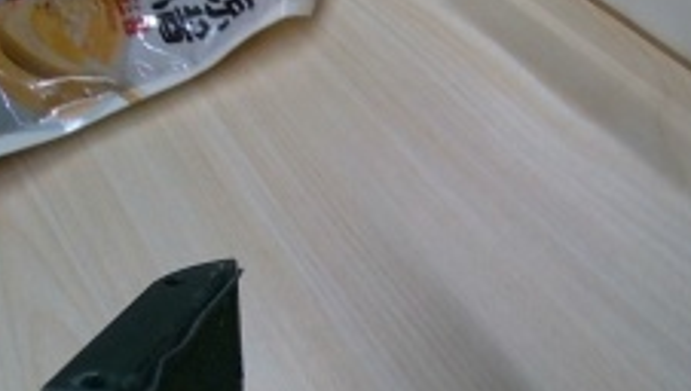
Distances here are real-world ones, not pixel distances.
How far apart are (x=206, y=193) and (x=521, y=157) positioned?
0.096 metres

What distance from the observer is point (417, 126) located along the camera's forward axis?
7.86 inches

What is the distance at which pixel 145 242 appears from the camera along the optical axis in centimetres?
20.8

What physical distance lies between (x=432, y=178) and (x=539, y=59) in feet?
0.165

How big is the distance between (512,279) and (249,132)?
98mm

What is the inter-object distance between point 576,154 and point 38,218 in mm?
170

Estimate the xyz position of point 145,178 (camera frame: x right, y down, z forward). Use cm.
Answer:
(-6.4, -0.5, 22.1)

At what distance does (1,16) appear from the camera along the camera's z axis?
24.6cm

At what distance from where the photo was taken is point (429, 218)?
0.183m

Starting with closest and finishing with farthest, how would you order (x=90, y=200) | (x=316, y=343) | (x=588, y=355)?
(x=588, y=355) → (x=316, y=343) → (x=90, y=200)

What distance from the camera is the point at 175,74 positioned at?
0.757 feet

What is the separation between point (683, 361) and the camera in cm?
14.4

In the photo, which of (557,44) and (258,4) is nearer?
(557,44)

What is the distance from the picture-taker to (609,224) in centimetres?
16.6

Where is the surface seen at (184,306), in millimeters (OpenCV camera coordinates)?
(-19, 14, 82)

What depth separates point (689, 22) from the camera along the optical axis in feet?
0.538

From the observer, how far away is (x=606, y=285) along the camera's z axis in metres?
0.158

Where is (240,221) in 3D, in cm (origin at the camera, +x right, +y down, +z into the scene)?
(-3.1, 0.8, 20.1)

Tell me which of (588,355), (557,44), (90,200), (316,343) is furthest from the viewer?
(90,200)

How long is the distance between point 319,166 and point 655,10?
4.05 inches

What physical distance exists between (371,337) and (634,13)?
116mm

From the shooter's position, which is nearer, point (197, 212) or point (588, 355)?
point (588, 355)

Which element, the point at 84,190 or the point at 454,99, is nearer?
the point at 454,99
